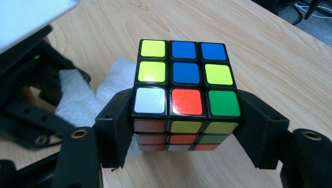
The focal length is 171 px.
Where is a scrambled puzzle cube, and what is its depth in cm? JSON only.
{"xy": [184, 95], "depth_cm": 7.8}
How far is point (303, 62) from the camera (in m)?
0.245
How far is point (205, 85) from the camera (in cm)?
8.3
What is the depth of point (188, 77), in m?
0.084
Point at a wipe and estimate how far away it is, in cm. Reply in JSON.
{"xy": [86, 98], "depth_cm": 13.2}
